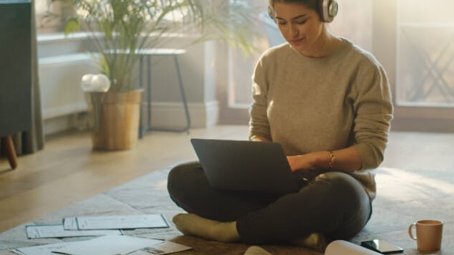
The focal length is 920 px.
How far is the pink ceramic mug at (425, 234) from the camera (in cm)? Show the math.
Edges: (407, 233), (442, 233)
Physical size ≈ 10.4 cm
Apparent size = 442 - 407 = 35 px
Depth = focal length × physical size / apparent size = 920 × 10.4 / 35 = 273.4 cm
